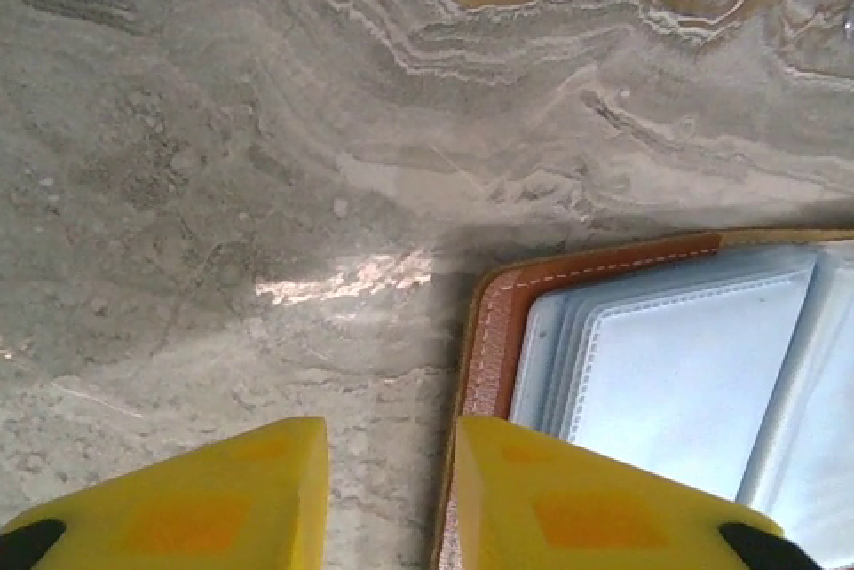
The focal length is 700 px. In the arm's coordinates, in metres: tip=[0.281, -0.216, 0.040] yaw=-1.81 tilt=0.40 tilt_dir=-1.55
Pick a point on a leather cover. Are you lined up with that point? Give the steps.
Leather cover: at (508, 290)
Spot straight below the gripper: (330, 351)
Error right in the image ≈ 0.031 m
Error up in the image ≈ 0.009 m
Image right, in the arm's axes = (cos(yaw), sin(yaw)) = (cos(-1.81), sin(-1.81)) = (-0.237, -0.972)
Image up, in the arm's axes = (-sin(yaw), cos(yaw)) = (0.972, -0.237)
Move = error right × image right + error up × image up = 0.031 × (-0.237, -0.972) + 0.009 × (0.972, -0.237) = (0.001, -0.032) m
New position = tip + move = (0.281, -0.216) + (0.001, -0.032) = (0.282, -0.248) m
Distance to move = √(0.001² + (-0.032)²) = 0.032 m
Lined up (within 0.02 m)? 0.032 ≥ 0.02, so no
